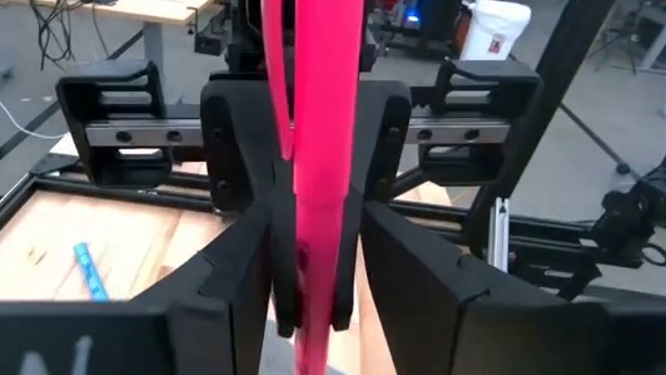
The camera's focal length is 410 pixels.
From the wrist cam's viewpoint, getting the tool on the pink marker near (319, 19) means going up.
